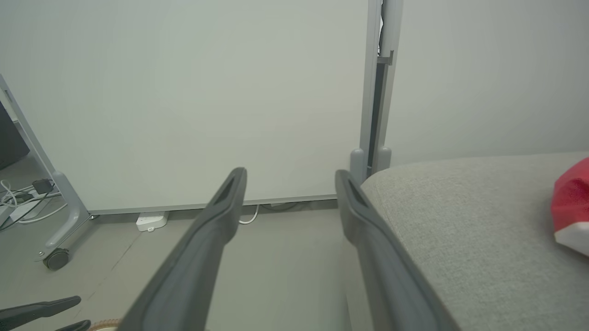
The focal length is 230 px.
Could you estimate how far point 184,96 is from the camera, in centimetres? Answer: 58.7 centimeters
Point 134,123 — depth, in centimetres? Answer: 61.8 centimeters
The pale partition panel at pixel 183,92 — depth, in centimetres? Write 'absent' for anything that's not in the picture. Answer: 58.1 centimeters
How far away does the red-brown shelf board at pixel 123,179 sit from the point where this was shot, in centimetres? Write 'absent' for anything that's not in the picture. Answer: absent
